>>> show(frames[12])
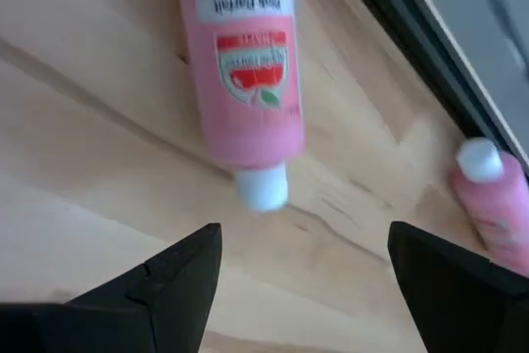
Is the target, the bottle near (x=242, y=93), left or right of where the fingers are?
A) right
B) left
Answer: B) left
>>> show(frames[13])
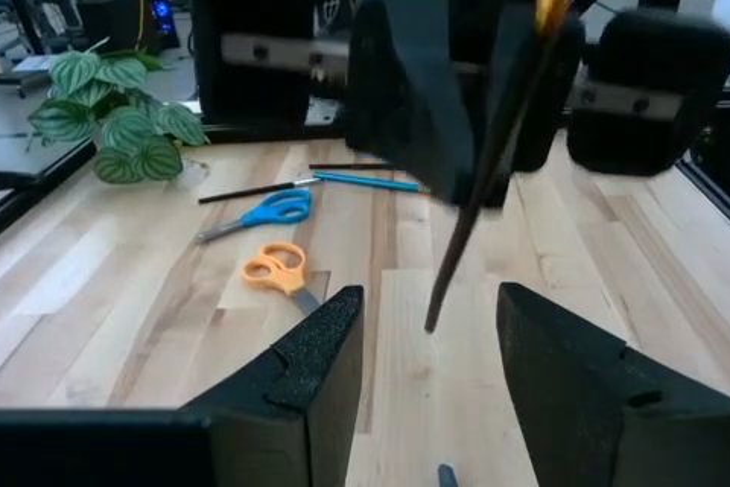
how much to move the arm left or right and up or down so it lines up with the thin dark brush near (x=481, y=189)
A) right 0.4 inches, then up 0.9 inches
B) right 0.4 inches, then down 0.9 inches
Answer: A) right 0.4 inches, then up 0.9 inches
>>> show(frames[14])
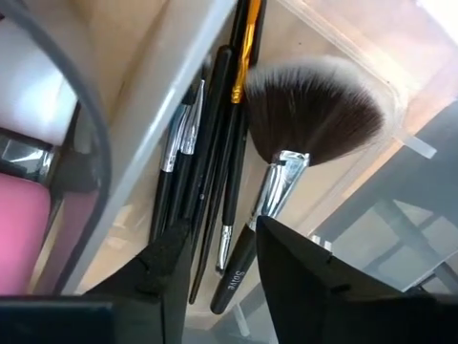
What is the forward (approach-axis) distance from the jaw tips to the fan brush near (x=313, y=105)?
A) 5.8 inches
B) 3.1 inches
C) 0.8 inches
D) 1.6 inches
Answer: C) 0.8 inches
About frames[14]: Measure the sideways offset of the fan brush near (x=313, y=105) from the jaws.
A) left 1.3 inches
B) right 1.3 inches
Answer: B) right 1.3 inches
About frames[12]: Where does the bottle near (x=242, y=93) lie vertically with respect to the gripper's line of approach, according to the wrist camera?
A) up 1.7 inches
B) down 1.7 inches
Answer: A) up 1.7 inches
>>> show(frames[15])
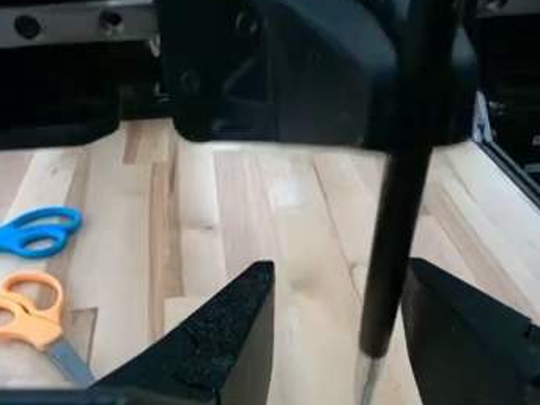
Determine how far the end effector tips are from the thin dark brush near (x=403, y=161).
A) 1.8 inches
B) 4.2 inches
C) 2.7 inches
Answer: A) 1.8 inches
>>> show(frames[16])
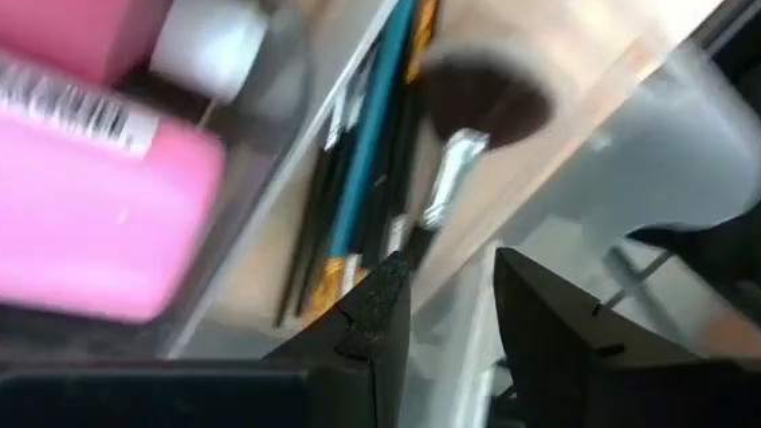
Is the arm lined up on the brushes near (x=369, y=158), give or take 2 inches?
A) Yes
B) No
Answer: A) Yes
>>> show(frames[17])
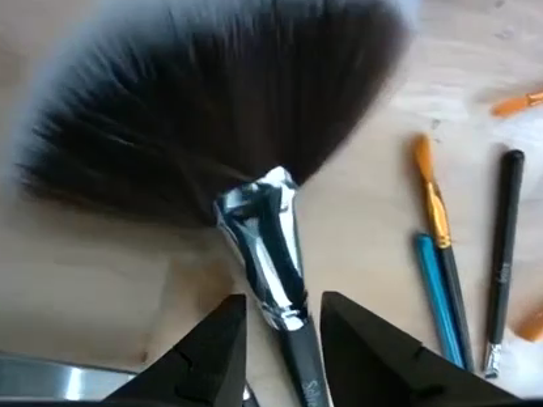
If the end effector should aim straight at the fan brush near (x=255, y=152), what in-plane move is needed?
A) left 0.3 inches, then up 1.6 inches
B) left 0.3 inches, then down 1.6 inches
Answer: A) left 0.3 inches, then up 1.6 inches
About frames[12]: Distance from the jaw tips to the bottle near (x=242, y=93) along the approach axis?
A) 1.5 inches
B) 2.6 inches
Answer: A) 1.5 inches
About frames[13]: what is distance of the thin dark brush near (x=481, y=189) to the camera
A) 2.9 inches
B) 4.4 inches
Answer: B) 4.4 inches
